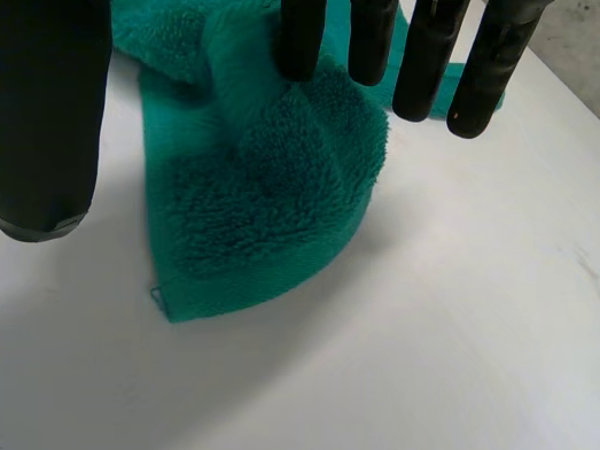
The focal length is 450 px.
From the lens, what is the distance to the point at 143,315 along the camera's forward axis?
5.28 inches

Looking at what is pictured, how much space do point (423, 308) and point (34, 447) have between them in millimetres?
151

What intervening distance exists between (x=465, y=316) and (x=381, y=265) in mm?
49

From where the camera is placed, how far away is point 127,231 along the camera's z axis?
0.478 feet

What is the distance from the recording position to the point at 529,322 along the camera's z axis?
23.7 centimetres

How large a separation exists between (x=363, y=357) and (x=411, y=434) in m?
0.030

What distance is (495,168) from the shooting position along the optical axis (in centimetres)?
32.3

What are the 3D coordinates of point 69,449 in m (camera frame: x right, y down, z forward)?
(-0.054, 0.053, 0.107)

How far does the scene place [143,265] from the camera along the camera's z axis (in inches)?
5.60

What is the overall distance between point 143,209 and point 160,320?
3.9 cm

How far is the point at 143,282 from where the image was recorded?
0.139 metres

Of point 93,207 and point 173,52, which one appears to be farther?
point 173,52

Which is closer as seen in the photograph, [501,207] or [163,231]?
[163,231]

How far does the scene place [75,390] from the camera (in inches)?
4.50

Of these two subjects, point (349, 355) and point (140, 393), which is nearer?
point (140, 393)

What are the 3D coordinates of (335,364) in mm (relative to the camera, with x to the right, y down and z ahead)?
(12, 49, 160)

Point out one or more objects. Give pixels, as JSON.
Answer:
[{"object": "towel", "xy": [263, 199]}]

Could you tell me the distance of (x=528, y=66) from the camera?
55.7 cm
